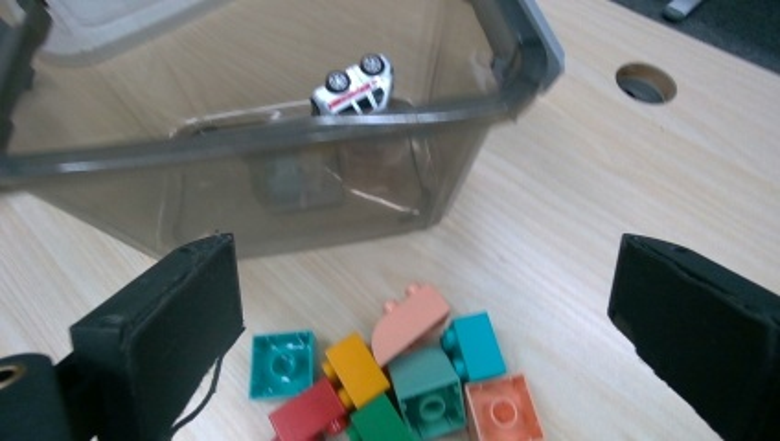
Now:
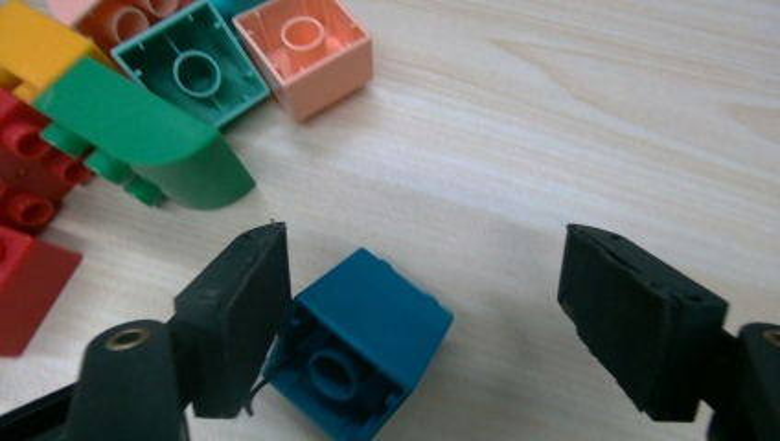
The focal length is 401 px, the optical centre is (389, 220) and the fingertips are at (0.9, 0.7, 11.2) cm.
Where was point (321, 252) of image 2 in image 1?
out of view
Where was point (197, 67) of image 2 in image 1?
[433, 403]
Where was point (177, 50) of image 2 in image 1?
[429, 394]
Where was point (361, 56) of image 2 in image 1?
out of view
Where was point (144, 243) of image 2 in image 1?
out of view
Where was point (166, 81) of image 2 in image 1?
[415, 411]
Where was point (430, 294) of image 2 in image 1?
out of view
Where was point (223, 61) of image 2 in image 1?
[447, 414]
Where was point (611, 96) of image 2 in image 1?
out of view
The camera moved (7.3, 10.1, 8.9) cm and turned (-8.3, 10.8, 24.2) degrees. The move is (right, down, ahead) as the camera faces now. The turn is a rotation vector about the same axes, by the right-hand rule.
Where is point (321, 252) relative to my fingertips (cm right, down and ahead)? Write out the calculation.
Match in image 1: out of view, so can't triangulate
Depth ≈ 12.4 cm
Right of the camera = (x − centre x) × depth ÷ focal length = (321 − 389) × 12.4 ÷ 401 = -2.1 cm
Down from the camera = (y − centre y) × depth ÷ focal length = (252 − 220) × 12.4 ÷ 401 = 1.0 cm
Offset = (right, down, depth) − fingertips = (-2.1, 1.0, 12.4) − (0.9, 0.7, 11.2) = (-3.0, 0.3, 1.2) cm
If I closed now, would that point be between the fingertips? maybe
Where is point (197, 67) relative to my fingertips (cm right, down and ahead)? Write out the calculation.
Match in image 1: (433, 403)
Lens distortion: small
Corrected for the turn = (433, 403) rotated by (8.3, -10.8, -24.2) degrees = (414, 319)
Parallax in y = 319 − 67 = 252 px
Pixels from centre = 319 − 220 = 99 px
Depth = (focal length × move down − pixels from centre × move ahead) ÷ parallax = (401 × 10.1 − 99 × 8.9) ÷ 252 = (4050.1 − 881.1) ÷ 252 = 3169 ÷ 252 = 12.6 cm
Right of the camera = (x − centre x) × depth ÷ focal length = (197 − 389) × 12.6 ÷ 401 = -6.0 cm
Down from the camera = (y − centre y) × depth ÷ focal length = (67 − 220) × 12.6 ÷ 401 = -4.8 cm
Offset = (right, down, depth) − fingertips = (-6.0, -4.8, 12.6) − (0.9, 0.7, 11.2) = (-6.9, -5.5, 1.4) cm
If I closed now, would that point be between the fingertips? no
